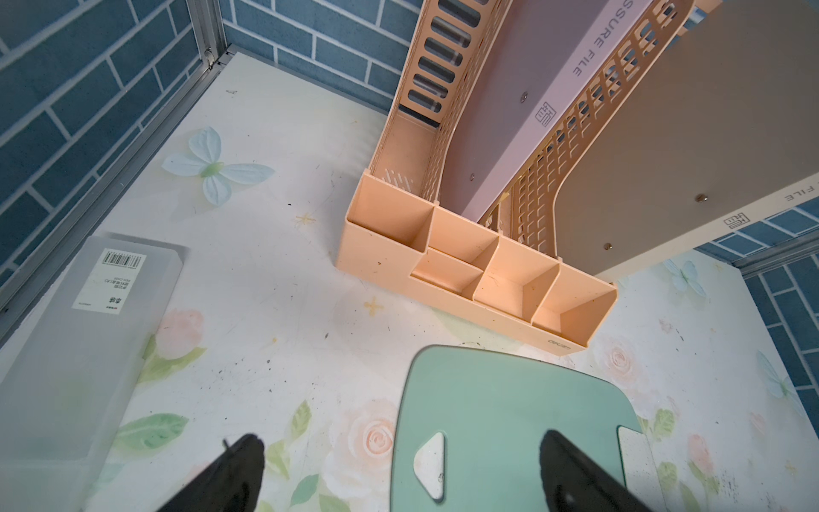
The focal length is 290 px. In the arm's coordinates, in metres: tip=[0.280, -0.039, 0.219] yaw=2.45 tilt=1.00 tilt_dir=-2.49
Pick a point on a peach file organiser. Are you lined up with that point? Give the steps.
Peach file organiser: pixel (465, 257)
Spot straight below the gripper: (326, 438)
Gap right in the picture: about 0.139 m
Gap up in the picture: about 0.182 m
Picture right, in the arm's axes = (cos(yaw), sin(yaw)) = (cos(2.45), sin(2.45)) = (-0.770, 0.638)
Picture up, in the arm's axes = (-sin(yaw), cos(yaw)) = (-0.638, -0.770)
Move = gap right * picture right + gap up * picture up = 0.139 * (-0.770, 0.638) + 0.182 * (-0.638, -0.770) = (-0.223, -0.051) m
Goal = tip + move = (0.280, -0.039) + (-0.223, -0.051) = (0.057, -0.090) m
Distance to move = sqrt((-0.223)^2 + (-0.051)^2) = 0.229 m
Lined up (within 0.02 m)? 0.229 >= 0.02, so no
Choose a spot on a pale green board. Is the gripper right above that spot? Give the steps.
Pale green board: pixel (493, 399)
Spot straight below the gripper: (326, 438)
Gap right in the picture: about 0.187 m
Gap up in the picture: about 0.037 m
Picture right, in the arm's axes = (cos(yaw), sin(yaw)) = (cos(2.45), sin(2.45)) = (-0.770, 0.638)
Picture up, in the arm's axes = (-sin(yaw), cos(yaw)) = (-0.638, -0.770)
Move = gap right * picture right + gap up * picture up = 0.187 * (-0.770, 0.638) + 0.037 * (-0.638, -0.770) = (-0.168, 0.091) m
Goal = tip + move = (0.280, -0.039) + (-0.168, 0.091) = (0.112, 0.052) m
Distance to move = sqrt((-0.168)^2 + 0.091^2) = 0.191 m
Lined up (within 0.02 m)? 0.191 >= 0.02, so no
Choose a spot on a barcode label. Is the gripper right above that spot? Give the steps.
Barcode label: pixel (129, 260)
Spot straight below the gripper: (326, 438)
Gap right in the picture: about -0.197 m
Gap up in the picture: about 0.136 m
Picture right, in the arm's axes = (cos(yaw), sin(yaw)) = (cos(2.45), sin(2.45)) = (-0.770, 0.638)
Picture up, in the arm's axes = (-sin(yaw), cos(yaw)) = (-0.638, -0.770)
Move = gap right * picture right + gap up * picture up = -0.197 * (-0.770, 0.638) + 0.136 * (-0.638, -0.770) = (0.065, -0.230) m
Goal = tip + move = (0.280, -0.039) + (0.065, -0.230) = (0.345, -0.269) m
Distance to move = sqrt(0.065^2 + (-0.230)^2) = 0.239 m
Lined up (within 0.02 m)? 0.239 >= 0.02, so no
